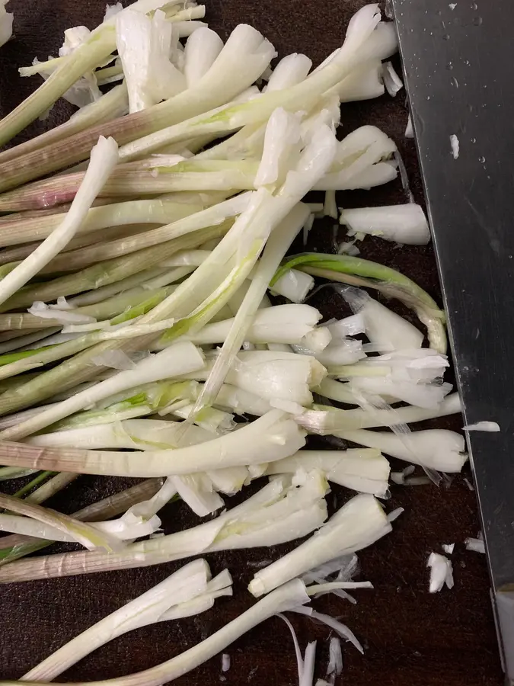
(1) Planning a pinch grasp: is the white fibrous onion piece near (x=389, y=223) narrower than the 1 inch finger gap? Yes or no?
Solution: Yes.
(2) How far is it from the green onion white stalk near (x=377, y=282) over to the white fibrous onion piece near (x=389, y=223)?
Solution: 1.0 inches.
(3) Give me the depth of the white fibrous onion piece near (x=389, y=223).
Solution: 13.3 inches.
